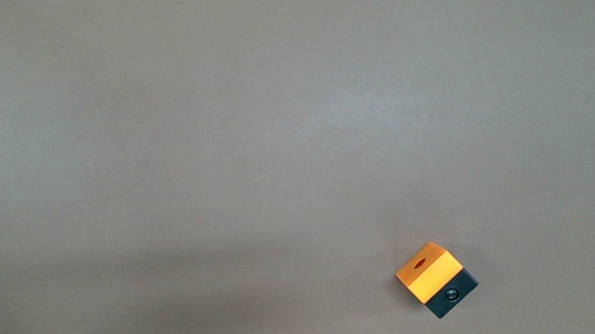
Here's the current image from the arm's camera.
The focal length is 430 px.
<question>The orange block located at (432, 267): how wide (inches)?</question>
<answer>3 in</answer>
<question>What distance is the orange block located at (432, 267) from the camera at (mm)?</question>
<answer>565 mm</answer>
